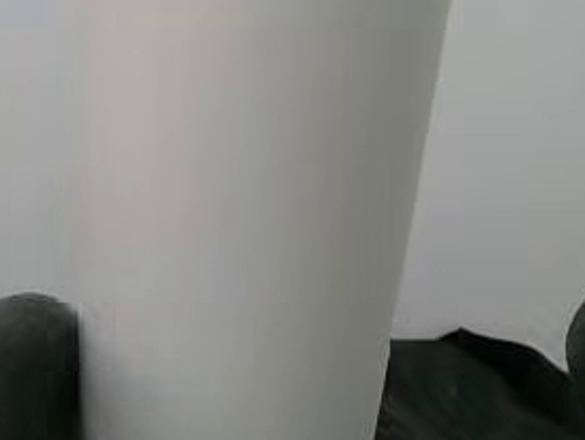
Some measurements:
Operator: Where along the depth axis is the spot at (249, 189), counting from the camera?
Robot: Estimated at 8.0 centimetres.
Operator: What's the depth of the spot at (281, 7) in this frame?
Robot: Estimated at 7.5 centimetres.
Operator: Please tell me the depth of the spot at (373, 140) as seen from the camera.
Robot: Roughly 8.3 centimetres.
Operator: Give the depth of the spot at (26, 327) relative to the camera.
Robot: Maybe 8.3 centimetres.
